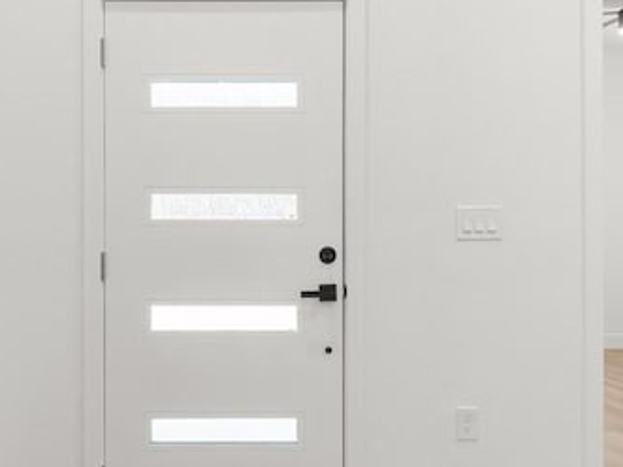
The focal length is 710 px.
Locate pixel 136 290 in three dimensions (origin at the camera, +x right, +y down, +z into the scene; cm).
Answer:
(-70, 23, 279)

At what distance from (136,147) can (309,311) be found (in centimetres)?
95

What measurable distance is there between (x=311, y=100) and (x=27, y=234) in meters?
1.25

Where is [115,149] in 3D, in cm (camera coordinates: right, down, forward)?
(-78, -33, 278)

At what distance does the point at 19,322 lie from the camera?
2720 millimetres

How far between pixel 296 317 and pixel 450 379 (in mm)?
664

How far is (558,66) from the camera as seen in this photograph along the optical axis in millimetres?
2998

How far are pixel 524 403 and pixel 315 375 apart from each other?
84 centimetres

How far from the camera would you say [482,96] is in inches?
117

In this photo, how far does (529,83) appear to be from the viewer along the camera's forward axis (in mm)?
2983

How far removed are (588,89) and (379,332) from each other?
1267 millimetres

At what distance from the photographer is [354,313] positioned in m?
2.86

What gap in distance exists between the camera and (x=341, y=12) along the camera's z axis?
2913 mm

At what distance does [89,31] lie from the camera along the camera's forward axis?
276 centimetres

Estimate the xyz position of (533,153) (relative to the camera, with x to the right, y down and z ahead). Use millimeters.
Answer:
(875, -317, 2979)

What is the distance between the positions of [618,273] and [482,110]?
18.4 ft

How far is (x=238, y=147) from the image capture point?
9.33ft

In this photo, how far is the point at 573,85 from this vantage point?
2998 mm
